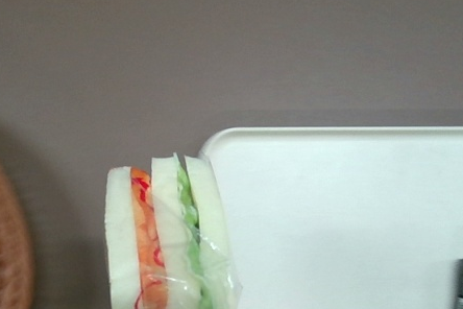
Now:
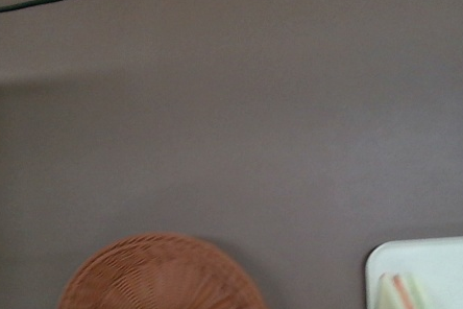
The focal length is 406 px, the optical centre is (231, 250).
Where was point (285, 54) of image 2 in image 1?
out of view
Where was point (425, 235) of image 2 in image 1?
[291, 122]
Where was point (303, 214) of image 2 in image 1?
[108, 78]
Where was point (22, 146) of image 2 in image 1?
out of view
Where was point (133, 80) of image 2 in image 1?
out of view
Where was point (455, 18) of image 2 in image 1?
out of view
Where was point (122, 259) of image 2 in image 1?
out of view
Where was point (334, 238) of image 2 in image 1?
[154, 118]
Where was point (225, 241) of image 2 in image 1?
out of view
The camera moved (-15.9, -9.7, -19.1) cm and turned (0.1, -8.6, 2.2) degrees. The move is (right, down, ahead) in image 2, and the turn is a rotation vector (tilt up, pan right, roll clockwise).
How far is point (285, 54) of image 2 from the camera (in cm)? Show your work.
Match in image 1: out of view, so can't triangulate
Depth ≈ 54.6 cm
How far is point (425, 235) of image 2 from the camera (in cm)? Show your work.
Match in image 1: (291, 122)
Lens distortion: small
Without the rotation = (291, 122) rotated by (-0.1, 8.6, -2.2) degrees = (350, 115)
Shift in y = 115 − 235 = -120 px
Pixels from centre = 115 − 250 = -135 px
Depth = (focal length × move down − pixels from centre × move ahead) ÷ shift = (406 × (-9.7) − (-135) × (-19.1)) ÷ (-120) = (-3938.2 − 2578.5) ÷ (-120) = -6516.7 ÷ (-120) = 54.3 cm
